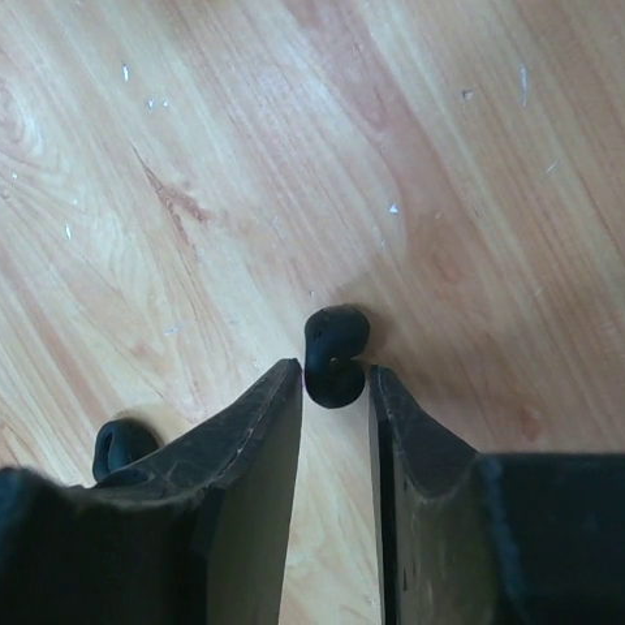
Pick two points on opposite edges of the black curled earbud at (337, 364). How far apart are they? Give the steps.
True size: about 2.7 cm
Edges: (337, 306), (337, 406)
Apparent size = 406 - 306 = 100 px
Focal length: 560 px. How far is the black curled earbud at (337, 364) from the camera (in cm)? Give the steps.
Depth = focal length * true size / apparent size = 560 * 2.7 / 100 = 15.1 cm
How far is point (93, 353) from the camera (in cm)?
18.8
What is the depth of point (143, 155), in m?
0.156
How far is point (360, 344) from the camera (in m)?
0.145
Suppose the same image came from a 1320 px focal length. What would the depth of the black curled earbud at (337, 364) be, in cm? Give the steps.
Depth = focal length * true size / apparent size = 1320 * 2.7 / 100 = 35.6 cm
